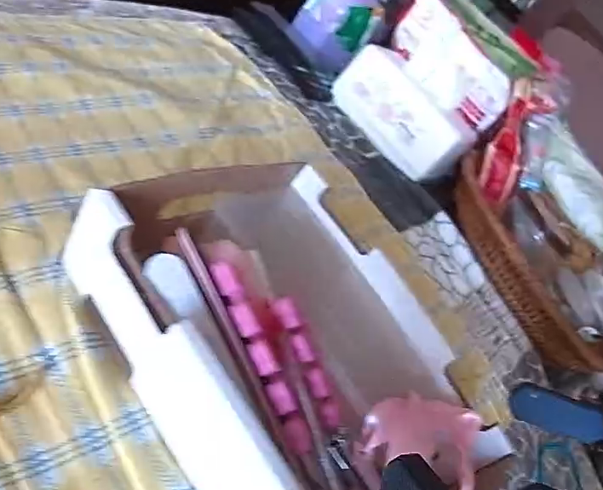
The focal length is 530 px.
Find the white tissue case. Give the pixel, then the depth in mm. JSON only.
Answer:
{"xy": [398, 123], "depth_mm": 618}

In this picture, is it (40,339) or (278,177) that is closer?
(40,339)

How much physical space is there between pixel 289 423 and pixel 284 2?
4.586 ft

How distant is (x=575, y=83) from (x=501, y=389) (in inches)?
60.40

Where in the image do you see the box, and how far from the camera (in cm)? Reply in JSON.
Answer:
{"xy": [215, 434], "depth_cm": 21.2}

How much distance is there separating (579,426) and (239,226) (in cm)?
22.5

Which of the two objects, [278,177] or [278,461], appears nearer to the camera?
[278,461]

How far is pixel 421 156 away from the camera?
0.615 metres

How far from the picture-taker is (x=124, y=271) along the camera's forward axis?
231mm

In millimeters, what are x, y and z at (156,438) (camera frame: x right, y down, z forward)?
(-68, 94, 236)

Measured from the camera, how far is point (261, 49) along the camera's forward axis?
0.656 m

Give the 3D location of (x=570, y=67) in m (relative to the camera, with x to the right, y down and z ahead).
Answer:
(0.972, -0.623, 1.600)

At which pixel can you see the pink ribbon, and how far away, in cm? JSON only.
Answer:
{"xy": [419, 434], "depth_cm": 27.0}

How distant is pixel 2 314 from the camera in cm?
22.3

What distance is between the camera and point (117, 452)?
0.714 feet

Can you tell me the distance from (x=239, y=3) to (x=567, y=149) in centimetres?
105.4

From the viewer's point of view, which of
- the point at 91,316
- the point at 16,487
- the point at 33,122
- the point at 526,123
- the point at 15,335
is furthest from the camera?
the point at 526,123

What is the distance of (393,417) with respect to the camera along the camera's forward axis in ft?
0.903

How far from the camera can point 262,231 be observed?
0.325m

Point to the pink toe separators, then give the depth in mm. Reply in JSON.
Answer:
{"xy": [278, 357], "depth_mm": 246}

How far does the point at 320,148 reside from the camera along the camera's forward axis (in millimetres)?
543
